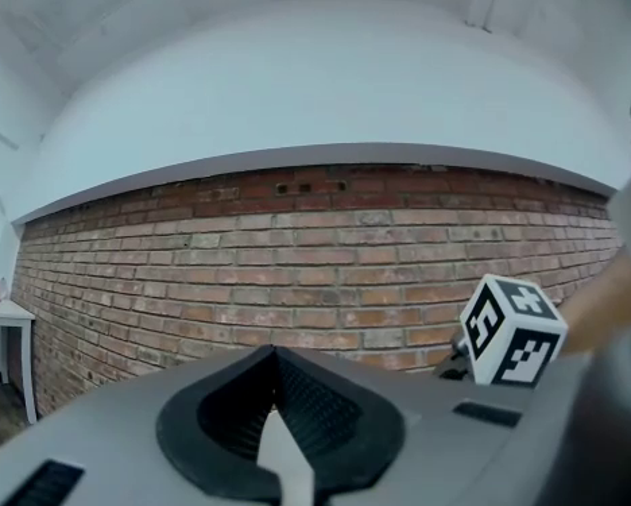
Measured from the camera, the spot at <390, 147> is 55.4 centimeters away.
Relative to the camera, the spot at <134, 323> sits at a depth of 53.6 centimeters.
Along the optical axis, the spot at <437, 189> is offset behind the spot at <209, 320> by 10.7 centimeters.
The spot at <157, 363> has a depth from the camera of 50.7 centimeters.
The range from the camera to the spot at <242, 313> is 55.8 centimeters.
